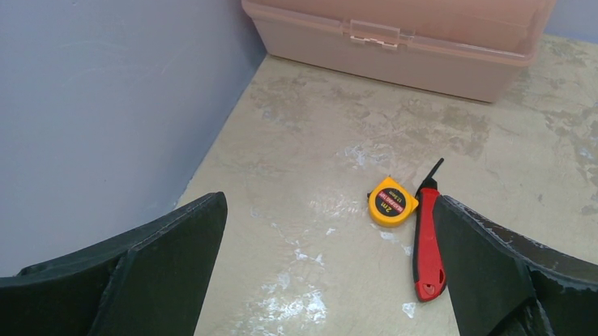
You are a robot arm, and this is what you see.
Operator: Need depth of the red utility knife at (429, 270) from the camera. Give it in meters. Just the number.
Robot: 0.413
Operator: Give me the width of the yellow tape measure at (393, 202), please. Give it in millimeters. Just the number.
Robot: 58
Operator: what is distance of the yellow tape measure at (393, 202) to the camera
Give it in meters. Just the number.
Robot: 0.457
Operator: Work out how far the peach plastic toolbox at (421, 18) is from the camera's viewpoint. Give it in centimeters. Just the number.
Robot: 45.1
